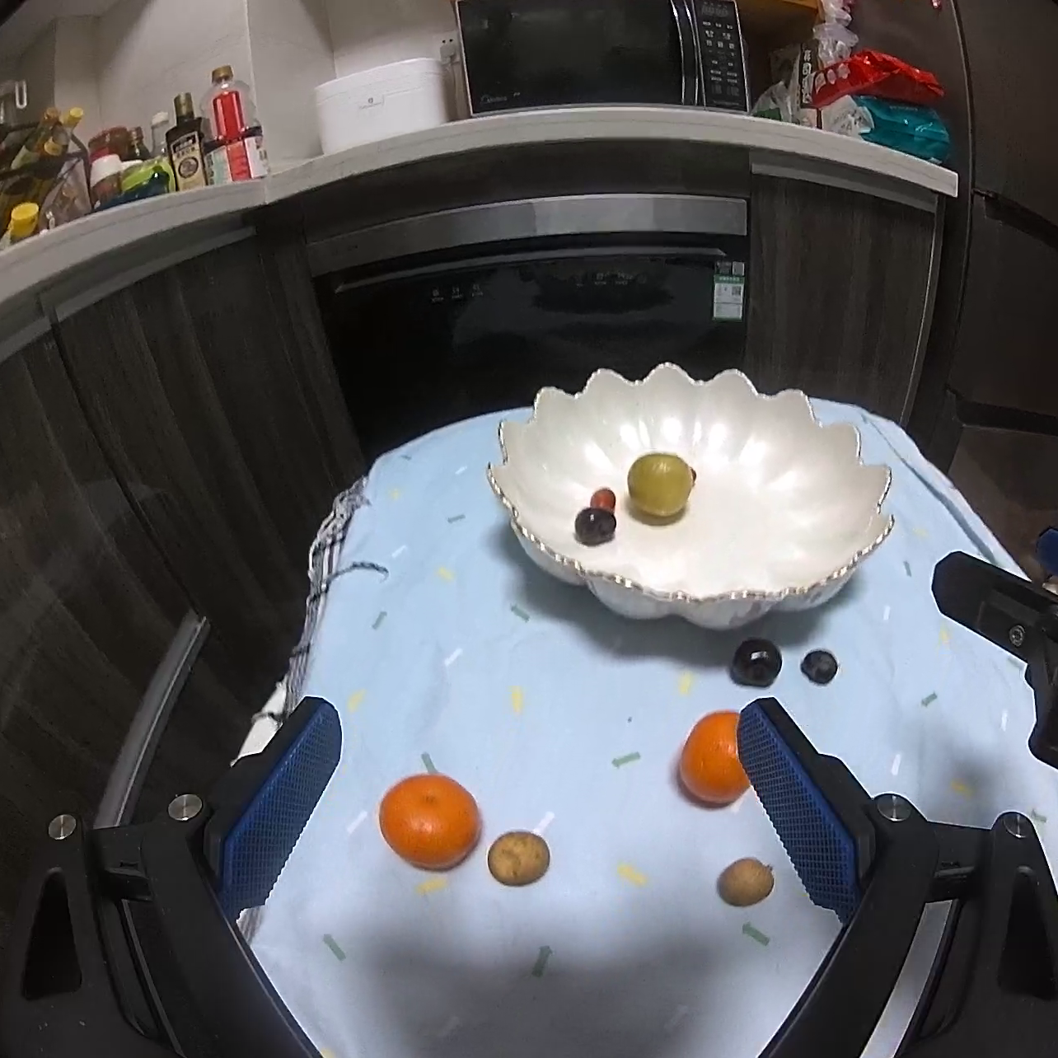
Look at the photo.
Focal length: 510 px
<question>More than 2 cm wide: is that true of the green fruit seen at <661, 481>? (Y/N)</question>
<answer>Y</answer>
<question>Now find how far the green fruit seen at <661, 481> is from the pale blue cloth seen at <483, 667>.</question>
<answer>It's about 17.0 cm.</answer>
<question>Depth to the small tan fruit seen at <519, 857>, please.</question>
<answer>Its depth is about 18.6 cm.</answer>
